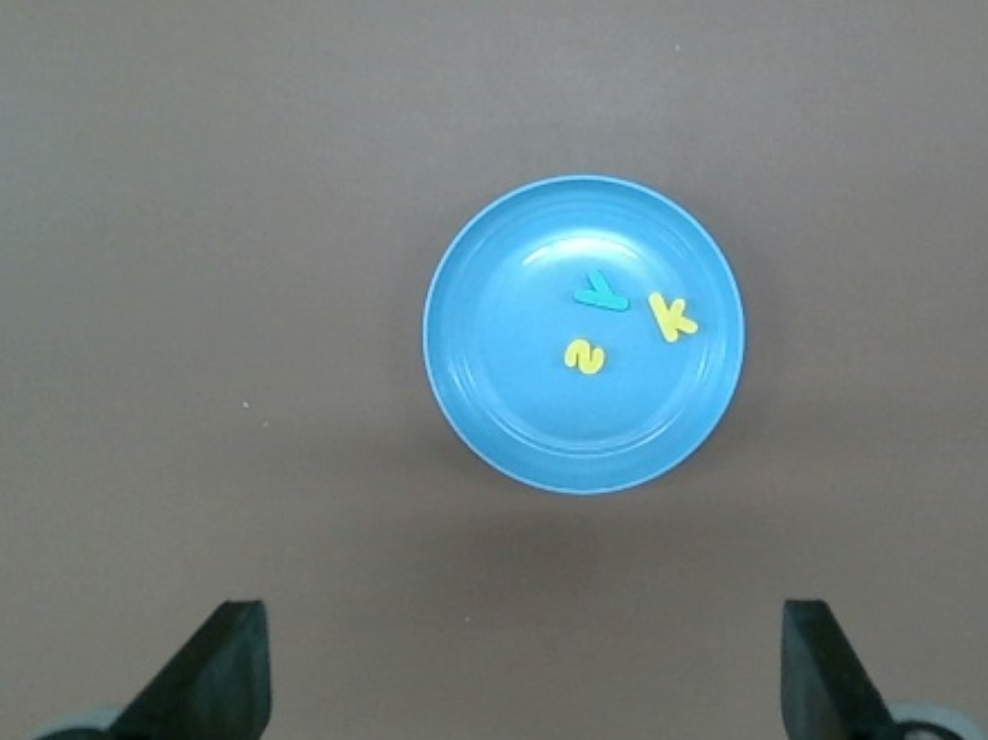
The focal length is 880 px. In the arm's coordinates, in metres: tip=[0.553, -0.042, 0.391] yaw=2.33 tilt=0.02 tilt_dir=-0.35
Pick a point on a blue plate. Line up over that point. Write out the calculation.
Blue plate: pixel (584, 327)
Where the gripper would land: (576, 331)
Gap right in the image ~ 0.005 m
Gap up in the image ~ 0.002 m
Image right, in the arm's axes = (cos(yaw), sin(yaw)) = (cos(2.33), sin(2.33)) = (-0.688, 0.725)
Image up, in the arm's axes = (-sin(yaw), cos(yaw)) = (-0.725, -0.688)
Move = gap right * image right + gap up * image up = 0.005 * (-0.688, 0.725) + 0.002 * (-0.725, -0.688) = (-0.005, 0.002) m
Goal = tip + move = (0.553, -0.042) + (-0.005, 0.002) = (0.548, -0.040) m
Distance to move = sqrt((-0.005)**2 + 0.002**2) = 0.005 m
Lined up before the move (within 0.02 m)? 0.005 < 0.02, so yes
